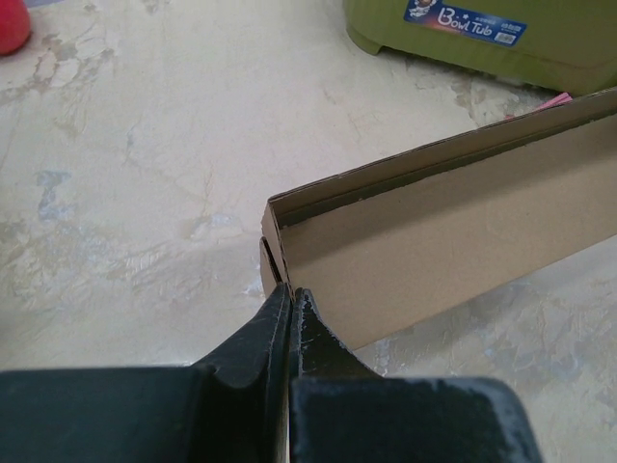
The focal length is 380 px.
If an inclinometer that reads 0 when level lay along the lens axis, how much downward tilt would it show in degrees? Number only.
67
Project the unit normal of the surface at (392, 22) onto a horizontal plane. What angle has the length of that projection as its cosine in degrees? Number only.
6
